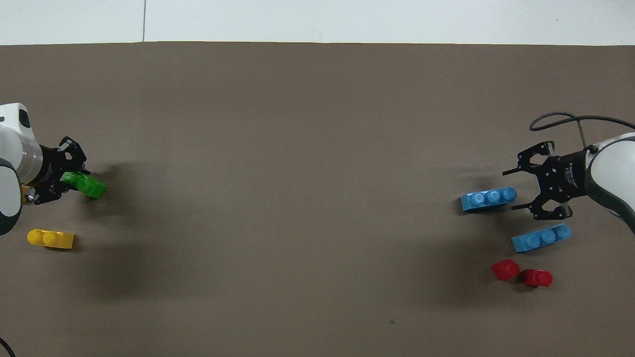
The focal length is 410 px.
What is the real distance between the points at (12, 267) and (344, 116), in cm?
75.2
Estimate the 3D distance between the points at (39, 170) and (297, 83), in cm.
51.0
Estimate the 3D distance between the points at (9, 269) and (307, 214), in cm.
61.9
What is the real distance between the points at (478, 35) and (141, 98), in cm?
74.3
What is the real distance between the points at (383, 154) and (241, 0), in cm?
46.6
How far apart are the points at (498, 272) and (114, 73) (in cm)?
90.3
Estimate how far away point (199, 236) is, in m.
0.854
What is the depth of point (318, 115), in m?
0.883
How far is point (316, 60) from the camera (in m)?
0.895
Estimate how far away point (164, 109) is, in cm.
88.4
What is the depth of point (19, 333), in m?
0.829
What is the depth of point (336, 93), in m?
0.888
